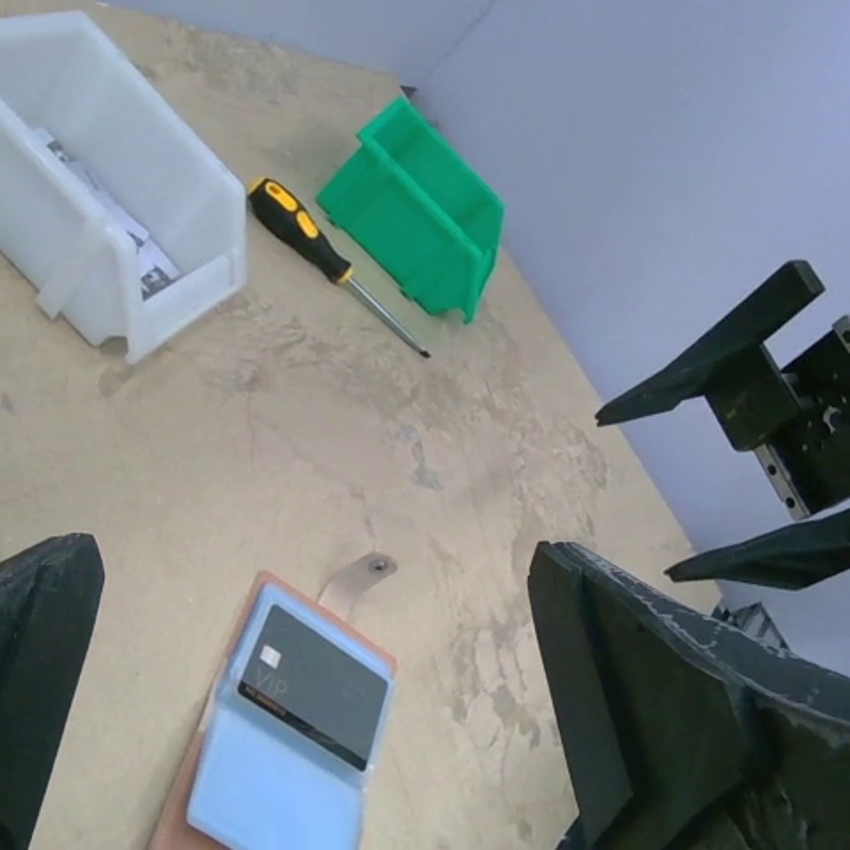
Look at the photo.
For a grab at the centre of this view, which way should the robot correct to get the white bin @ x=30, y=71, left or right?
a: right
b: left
b
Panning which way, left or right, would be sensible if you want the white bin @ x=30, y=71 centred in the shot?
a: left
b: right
a
